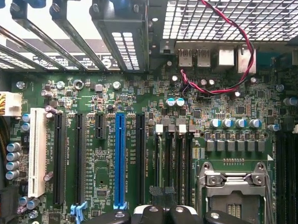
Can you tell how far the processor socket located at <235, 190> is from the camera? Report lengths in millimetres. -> 201 mm
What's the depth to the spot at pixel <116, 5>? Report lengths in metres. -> 0.100 m
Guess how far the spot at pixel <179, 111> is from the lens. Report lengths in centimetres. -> 21.0 cm
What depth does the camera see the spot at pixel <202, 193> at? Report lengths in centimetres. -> 20.3 cm
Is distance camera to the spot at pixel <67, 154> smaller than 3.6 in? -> no
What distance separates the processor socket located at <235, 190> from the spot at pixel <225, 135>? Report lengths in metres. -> 0.056 m
